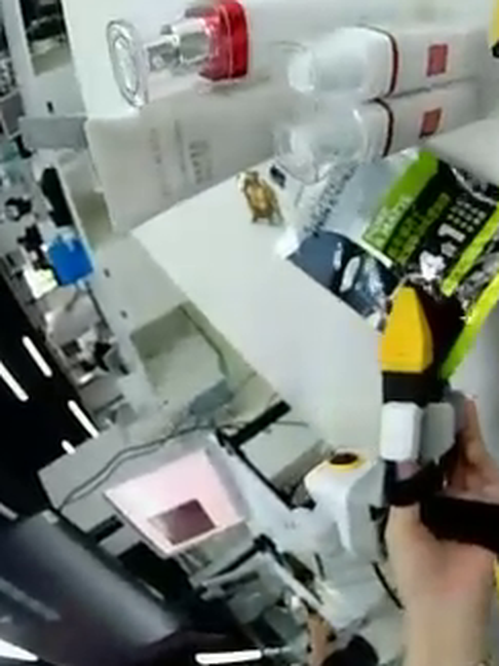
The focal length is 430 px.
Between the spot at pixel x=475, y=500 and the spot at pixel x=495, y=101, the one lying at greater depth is the spot at pixel x=475, y=500.
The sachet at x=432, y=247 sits 23.2 cm from the camera.
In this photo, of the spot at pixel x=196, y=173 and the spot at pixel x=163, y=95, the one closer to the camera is the spot at pixel x=163, y=95.
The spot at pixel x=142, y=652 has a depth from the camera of 91.2 cm.
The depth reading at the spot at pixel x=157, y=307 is 315.0 cm.
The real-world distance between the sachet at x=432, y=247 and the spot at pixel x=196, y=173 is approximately 13.9 cm.
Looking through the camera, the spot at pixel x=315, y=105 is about 14.7 cm away.
